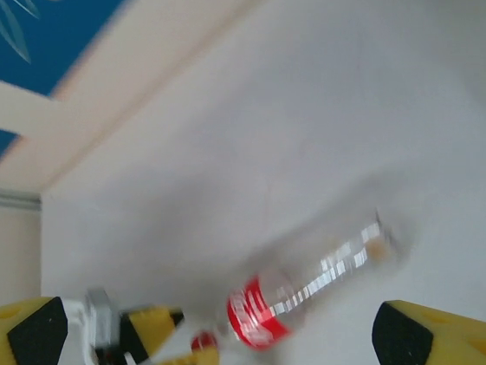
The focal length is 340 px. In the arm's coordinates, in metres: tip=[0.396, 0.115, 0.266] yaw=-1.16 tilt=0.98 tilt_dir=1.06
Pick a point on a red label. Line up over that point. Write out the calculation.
Red label: pixel (254, 321)
Where the gripper would land: (424, 293)
Error right in the picture: about -0.126 m
Error up in the picture: about -0.025 m
Picture right, in the arm's axes = (cos(yaw), sin(yaw)) = (cos(-1.16), sin(-1.16)) = (0.399, -0.917)
Picture up, in the arm's axes = (-sin(yaw), cos(yaw)) = (0.917, 0.399)
Move = error right * picture right + error up * picture up = -0.126 * (0.399, -0.917) + (-0.025) * (0.917, 0.399) = (-0.073, 0.106) m
Target = tip + move = (0.396, 0.115) + (-0.073, 0.106) = (0.323, 0.221) m
Length of the move = sqrt((-0.073)^2 + 0.106^2) = 0.129 m
Lined up before the move (within 0.02 m)? 0.129 >= 0.02, so no
